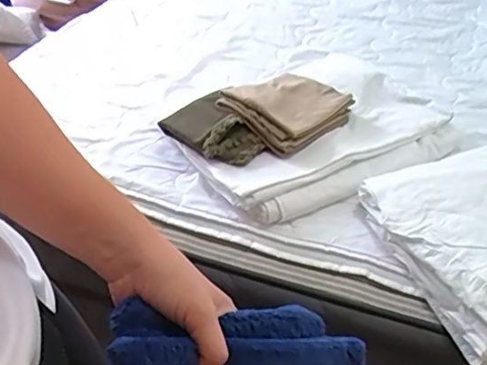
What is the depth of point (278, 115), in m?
1.05
